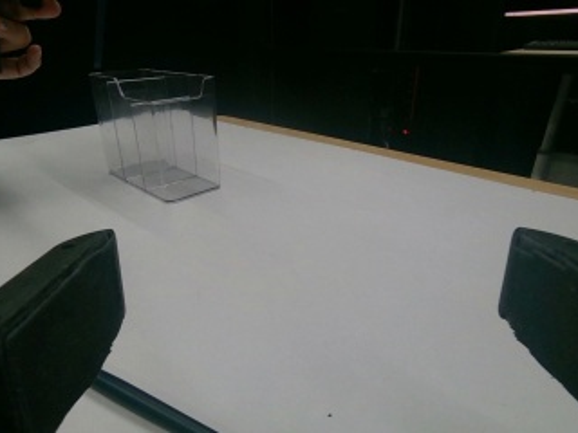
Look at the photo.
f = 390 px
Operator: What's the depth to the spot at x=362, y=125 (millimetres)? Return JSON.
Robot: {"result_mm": 1795}
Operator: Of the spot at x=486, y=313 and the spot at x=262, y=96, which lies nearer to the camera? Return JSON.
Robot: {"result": "spot at x=486, y=313"}
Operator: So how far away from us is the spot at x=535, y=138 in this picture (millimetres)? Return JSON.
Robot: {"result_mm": 1534}
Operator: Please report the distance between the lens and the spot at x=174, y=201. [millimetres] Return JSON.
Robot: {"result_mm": 342}
